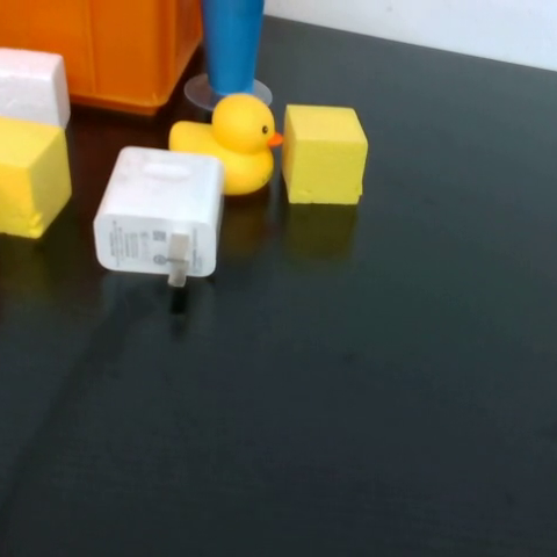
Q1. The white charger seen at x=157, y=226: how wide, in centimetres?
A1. 4.8 cm

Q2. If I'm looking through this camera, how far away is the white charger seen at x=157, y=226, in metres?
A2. 0.297 m

